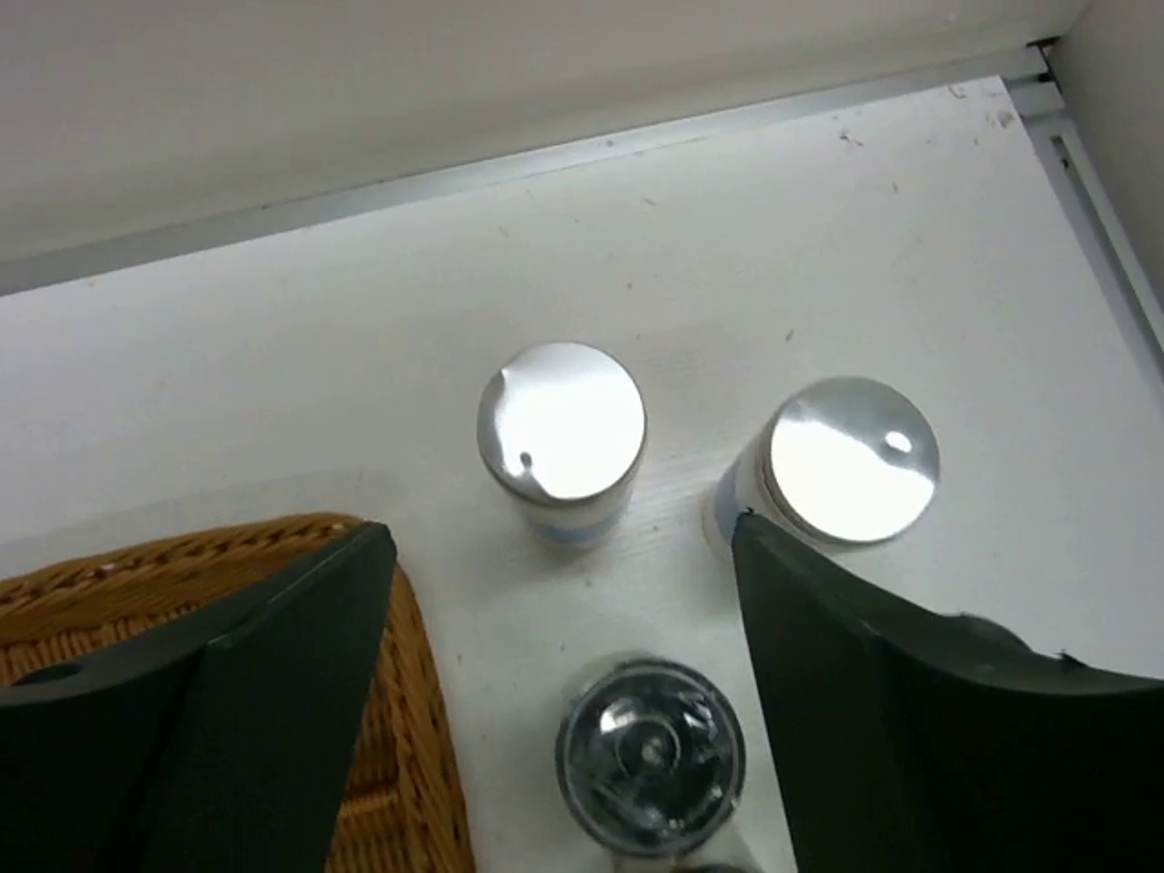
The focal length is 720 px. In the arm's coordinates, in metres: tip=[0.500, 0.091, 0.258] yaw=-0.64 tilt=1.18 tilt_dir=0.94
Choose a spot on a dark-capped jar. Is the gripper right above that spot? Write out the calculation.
Dark-capped jar: pixel (650, 757)
Where the gripper would land: (591, 614)
Offset right in the picture ≈ 0.022 m
Offset up in the picture ≈ -0.055 m
Picture right, in the arm's axes = (cos(yaw), sin(yaw)) = (cos(-0.64), sin(-0.64)) = (0.802, -0.597)
Picture up, in the arm's axes = (-sin(yaw), cos(yaw)) = (0.597, 0.802)
Move = offset right × picture right + offset up × picture up = 0.022 × (0.802, -0.597) + (-0.055) × (0.597, 0.802) = (-0.015, -0.057) m
Target = tip + move = (0.500, 0.091) + (-0.015, -0.057) = (0.485, 0.034) m
Distance to move = √((-0.015)² + (-0.057)²) = 0.059 m
Lined up (within 0.02 m)? 0.059 ≥ 0.02, so no
